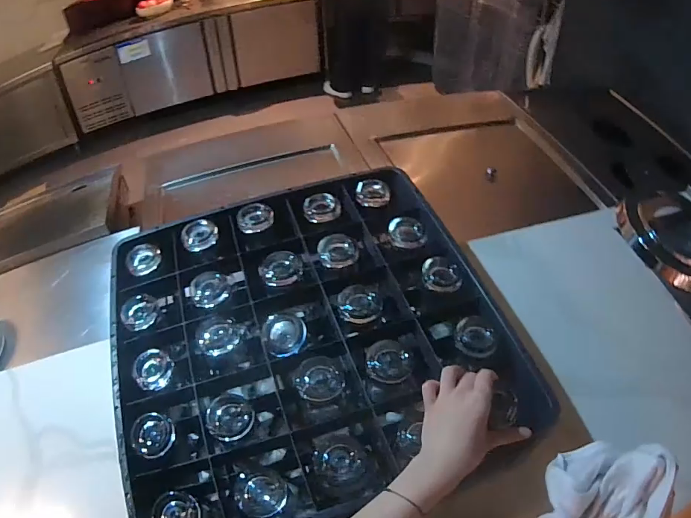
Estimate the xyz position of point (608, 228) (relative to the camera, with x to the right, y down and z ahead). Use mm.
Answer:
(560, -76, 871)

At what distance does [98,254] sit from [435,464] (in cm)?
102.2

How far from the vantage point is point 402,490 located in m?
0.363

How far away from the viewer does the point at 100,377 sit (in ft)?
2.183

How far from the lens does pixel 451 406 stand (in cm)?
42.0

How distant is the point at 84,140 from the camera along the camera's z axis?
121.07 inches

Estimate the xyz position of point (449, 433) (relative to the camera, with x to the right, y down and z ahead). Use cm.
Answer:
(9.5, 16.0, 39.4)

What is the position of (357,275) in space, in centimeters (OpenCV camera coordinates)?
(1.7, 2.4, 65.6)

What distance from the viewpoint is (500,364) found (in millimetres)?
538

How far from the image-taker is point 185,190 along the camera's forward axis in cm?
121.5

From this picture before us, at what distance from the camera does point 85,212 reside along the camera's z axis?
1135 millimetres

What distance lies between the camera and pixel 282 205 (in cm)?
71.7

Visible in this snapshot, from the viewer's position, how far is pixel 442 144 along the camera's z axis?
3.007 metres
